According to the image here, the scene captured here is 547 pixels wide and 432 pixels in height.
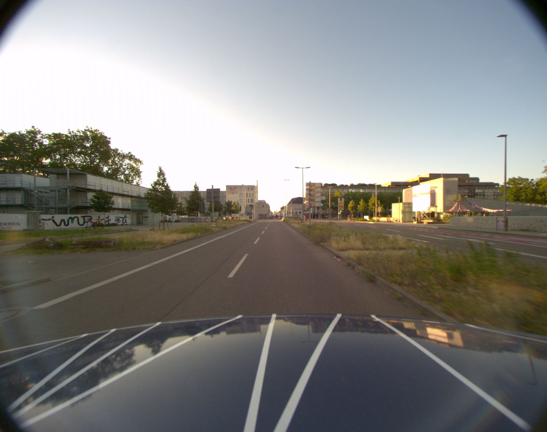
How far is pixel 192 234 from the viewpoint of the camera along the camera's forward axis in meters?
15.3

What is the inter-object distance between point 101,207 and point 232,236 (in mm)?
28011

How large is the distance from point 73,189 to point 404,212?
5972cm

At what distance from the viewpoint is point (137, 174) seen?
53.6 m

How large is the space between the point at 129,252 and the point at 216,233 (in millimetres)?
9668

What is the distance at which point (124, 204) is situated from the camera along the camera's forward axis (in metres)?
39.4

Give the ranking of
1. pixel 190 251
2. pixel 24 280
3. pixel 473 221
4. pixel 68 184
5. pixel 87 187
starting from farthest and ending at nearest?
pixel 87 187, pixel 68 184, pixel 473 221, pixel 190 251, pixel 24 280

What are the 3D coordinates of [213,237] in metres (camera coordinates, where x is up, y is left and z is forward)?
(-1.59, 5.12, 15.97)

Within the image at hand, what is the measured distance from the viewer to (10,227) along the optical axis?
2204cm

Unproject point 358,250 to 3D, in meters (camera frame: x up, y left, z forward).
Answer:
(-1.28, -3.34, 7.61)

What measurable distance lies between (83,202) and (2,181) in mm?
17809

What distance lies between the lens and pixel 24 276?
6.02 metres

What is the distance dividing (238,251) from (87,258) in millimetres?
6545

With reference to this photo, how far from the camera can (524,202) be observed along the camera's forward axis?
60570 millimetres

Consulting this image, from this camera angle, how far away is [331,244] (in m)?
8.63

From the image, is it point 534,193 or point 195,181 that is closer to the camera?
point 195,181

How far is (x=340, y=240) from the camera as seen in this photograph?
906cm

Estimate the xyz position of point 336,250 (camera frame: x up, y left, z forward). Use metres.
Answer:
(-1.30, -2.46, 7.63)

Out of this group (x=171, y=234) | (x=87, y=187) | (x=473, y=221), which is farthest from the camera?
(x=87, y=187)

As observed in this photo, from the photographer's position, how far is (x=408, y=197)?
5190 cm

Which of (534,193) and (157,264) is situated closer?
(157,264)

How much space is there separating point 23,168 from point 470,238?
7596cm

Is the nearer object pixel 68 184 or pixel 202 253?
pixel 202 253
